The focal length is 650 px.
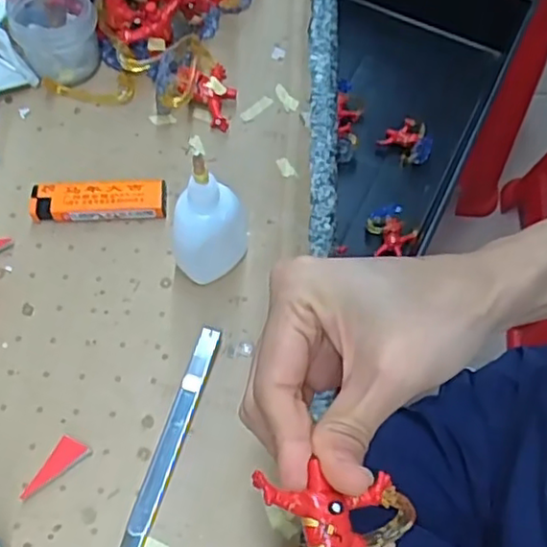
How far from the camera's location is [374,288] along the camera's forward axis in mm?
235

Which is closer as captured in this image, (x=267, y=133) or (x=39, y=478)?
(x=39, y=478)

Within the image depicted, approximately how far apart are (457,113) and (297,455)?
2.258 ft

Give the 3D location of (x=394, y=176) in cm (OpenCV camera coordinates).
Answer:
(13.5, -10.8, 74.1)

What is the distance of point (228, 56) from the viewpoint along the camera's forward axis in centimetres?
46.3

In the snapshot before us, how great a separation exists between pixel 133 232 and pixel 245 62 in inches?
5.89

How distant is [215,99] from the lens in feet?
1.408

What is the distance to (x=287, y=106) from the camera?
1.465 ft

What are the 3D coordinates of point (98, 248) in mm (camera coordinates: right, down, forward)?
(-106, -15, 393)

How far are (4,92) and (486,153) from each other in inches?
37.54

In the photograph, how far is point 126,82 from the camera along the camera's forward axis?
0.447m

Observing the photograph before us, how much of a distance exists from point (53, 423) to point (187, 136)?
0.202m

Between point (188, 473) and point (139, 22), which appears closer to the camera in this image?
point (188, 473)

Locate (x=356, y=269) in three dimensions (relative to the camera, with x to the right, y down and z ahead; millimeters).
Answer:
(30, -1, 238)

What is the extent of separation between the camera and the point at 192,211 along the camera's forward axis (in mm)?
333

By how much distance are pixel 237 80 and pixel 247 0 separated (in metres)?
0.081

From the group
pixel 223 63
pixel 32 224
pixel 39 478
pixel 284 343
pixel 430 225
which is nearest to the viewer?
pixel 284 343

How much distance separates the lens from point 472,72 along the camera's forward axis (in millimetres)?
839

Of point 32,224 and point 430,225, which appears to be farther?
point 430,225

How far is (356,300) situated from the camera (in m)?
0.235

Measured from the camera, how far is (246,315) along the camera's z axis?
0.376 m

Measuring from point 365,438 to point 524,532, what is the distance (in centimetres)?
22.1

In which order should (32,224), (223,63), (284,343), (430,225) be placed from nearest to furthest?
(284,343)
(32,224)
(223,63)
(430,225)
